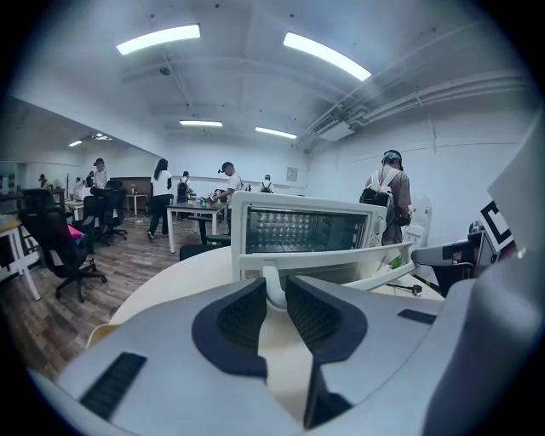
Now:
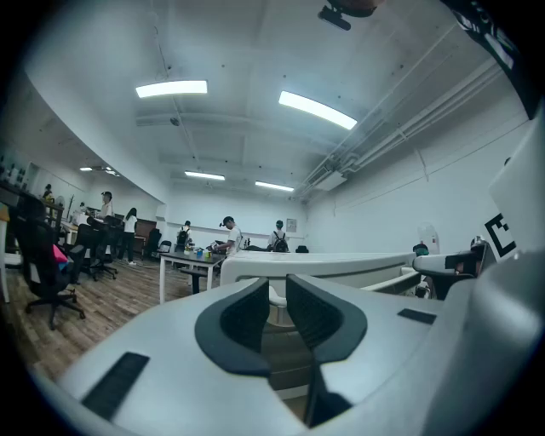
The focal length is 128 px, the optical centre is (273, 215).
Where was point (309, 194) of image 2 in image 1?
[313, 143]
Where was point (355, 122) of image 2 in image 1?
[369, 74]
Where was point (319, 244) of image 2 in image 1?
[319, 197]
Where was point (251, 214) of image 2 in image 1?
[251, 160]
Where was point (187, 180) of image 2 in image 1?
[183, 130]
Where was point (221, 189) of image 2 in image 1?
[219, 135]
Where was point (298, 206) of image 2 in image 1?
[300, 154]
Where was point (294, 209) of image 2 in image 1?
[295, 158]
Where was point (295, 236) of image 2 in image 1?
[295, 185]
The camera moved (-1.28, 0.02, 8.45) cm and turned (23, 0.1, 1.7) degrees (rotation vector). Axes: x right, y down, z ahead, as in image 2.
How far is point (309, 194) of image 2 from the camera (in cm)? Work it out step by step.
Same point in image 1: (313, 143)
Lens distortion: too large to triangulate
Estimated depth ≈ 488.5 cm
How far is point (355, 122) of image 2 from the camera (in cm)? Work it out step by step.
Same point in image 1: (369, 74)
Lens distortion: too large to triangulate
Estimated depth ≈ 146.7 cm
